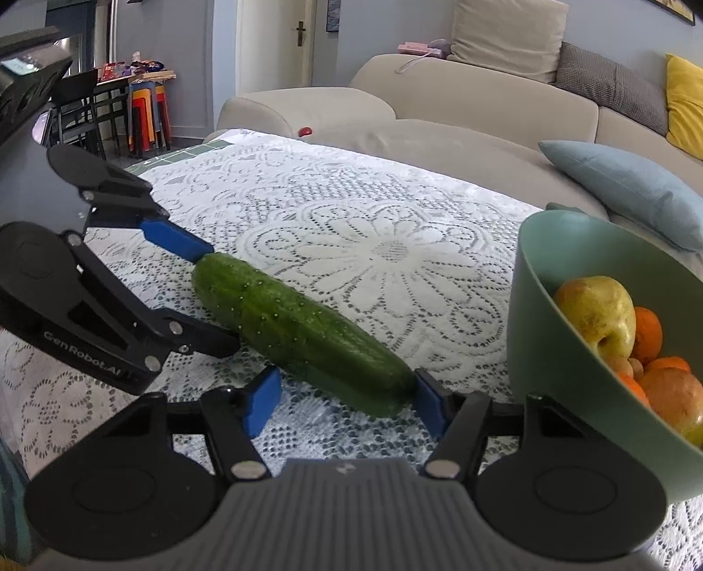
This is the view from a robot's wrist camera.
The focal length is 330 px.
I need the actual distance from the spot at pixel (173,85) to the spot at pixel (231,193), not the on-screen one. 2.565 m
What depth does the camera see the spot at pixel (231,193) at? 0.362 m
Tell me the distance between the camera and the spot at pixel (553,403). 0.081 m
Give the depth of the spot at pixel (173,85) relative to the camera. 2.008 m
